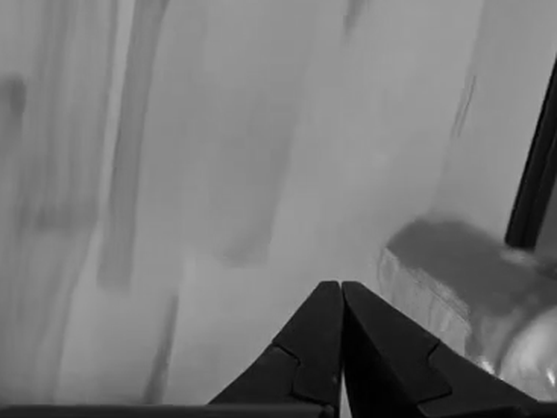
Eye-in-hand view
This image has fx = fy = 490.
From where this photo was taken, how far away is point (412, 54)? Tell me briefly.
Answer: 267 mm, roughly.
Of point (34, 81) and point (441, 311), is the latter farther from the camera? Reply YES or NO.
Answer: NO.
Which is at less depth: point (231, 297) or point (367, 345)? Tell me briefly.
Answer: Point (367, 345) is the nearer one.
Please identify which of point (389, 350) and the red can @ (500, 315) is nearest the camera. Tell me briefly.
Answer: Point (389, 350) is closest.
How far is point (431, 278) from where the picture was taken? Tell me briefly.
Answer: 221 mm, roughly.
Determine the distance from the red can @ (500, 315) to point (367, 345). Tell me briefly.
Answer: ~124 mm
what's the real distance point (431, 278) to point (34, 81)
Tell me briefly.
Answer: It comes to 212 mm.
